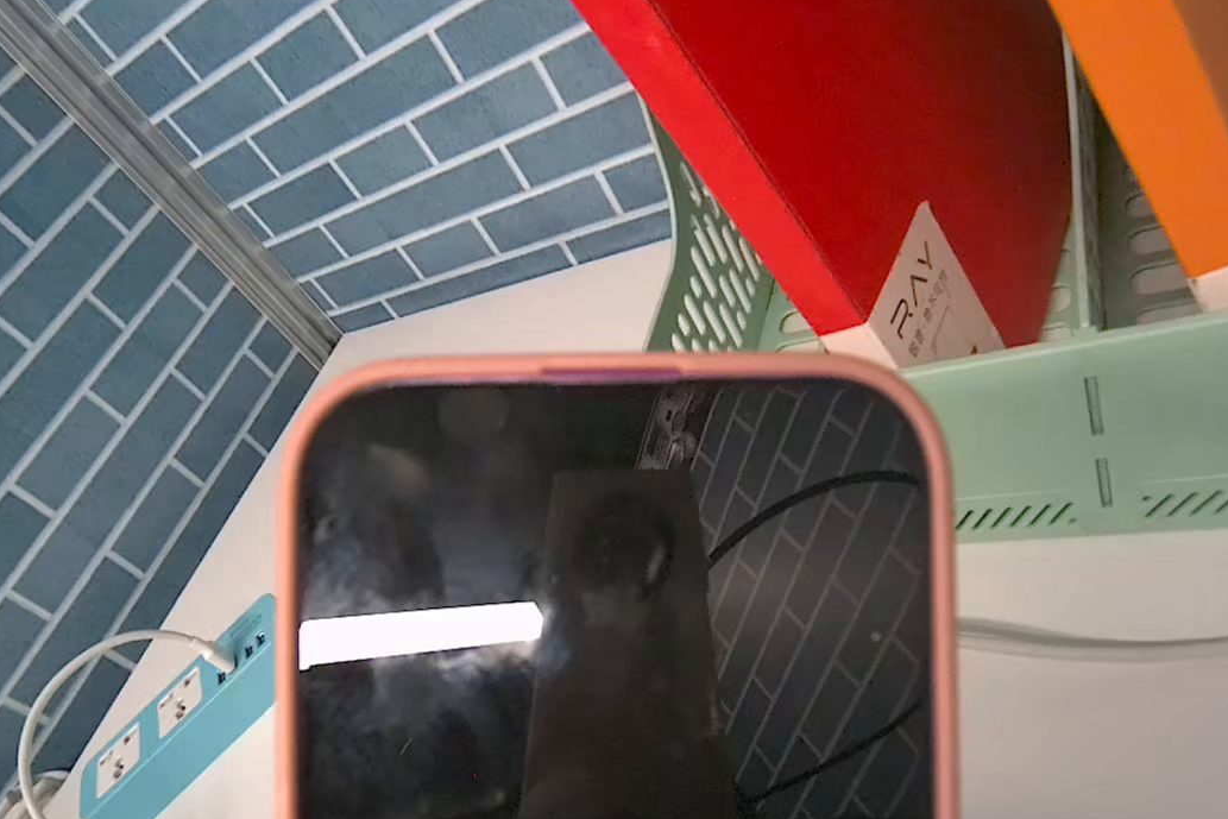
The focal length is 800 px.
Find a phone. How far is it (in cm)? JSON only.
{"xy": [621, 673], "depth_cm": 7.7}
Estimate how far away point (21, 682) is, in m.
0.608
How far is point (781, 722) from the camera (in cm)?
7.8
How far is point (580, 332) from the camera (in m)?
0.552
